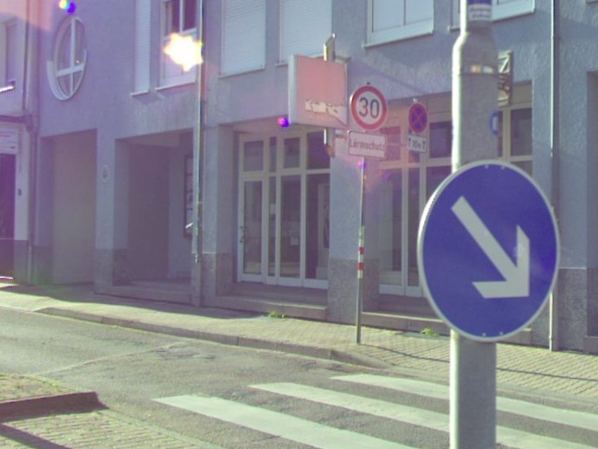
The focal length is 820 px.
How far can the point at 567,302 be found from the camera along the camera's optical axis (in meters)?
9.75

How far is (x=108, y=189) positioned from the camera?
752 inches

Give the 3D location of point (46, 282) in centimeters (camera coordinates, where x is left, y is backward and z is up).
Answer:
(619, -2203, -139)

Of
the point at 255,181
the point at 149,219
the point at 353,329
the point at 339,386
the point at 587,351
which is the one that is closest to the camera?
the point at 587,351

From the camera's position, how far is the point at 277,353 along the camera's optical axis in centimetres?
1425

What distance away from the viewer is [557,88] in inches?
384

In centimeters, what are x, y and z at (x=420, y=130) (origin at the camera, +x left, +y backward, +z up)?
(-175, -1172, 131)

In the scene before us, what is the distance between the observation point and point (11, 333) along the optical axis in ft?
71.1

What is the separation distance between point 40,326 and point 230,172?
335 inches

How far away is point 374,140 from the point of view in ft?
35.5

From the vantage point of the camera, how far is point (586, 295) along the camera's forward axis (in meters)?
9.55

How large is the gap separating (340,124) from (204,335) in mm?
5273

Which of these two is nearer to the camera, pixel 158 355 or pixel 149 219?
pixel 158 355

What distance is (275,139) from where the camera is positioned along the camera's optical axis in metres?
14.5

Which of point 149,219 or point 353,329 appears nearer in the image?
point 353,329

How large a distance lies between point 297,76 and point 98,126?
6988mm

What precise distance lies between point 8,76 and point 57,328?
683 centimetres

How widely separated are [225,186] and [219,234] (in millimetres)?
871

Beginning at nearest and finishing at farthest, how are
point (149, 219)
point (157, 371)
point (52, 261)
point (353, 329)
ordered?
point (353, 329) → point (157, 371) → point (52, 261) → point (149, 219)

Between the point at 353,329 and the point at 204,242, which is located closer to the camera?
the point at 353,329

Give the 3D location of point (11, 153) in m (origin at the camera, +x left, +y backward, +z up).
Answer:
(7.38, -23.08, 1.81)

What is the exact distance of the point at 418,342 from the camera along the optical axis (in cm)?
1382

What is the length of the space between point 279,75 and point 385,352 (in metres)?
4.96
